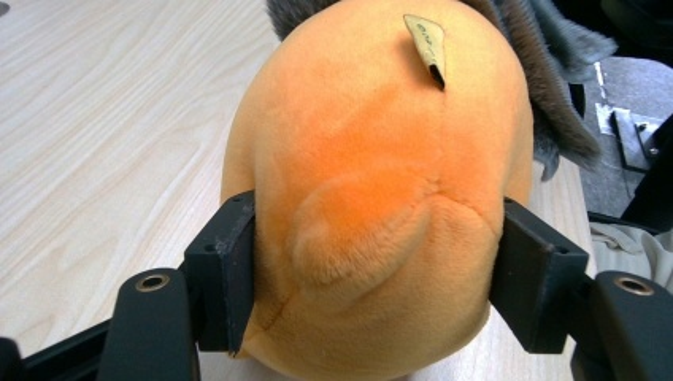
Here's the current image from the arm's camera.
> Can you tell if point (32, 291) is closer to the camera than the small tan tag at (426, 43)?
nope
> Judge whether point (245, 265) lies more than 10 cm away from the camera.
nope
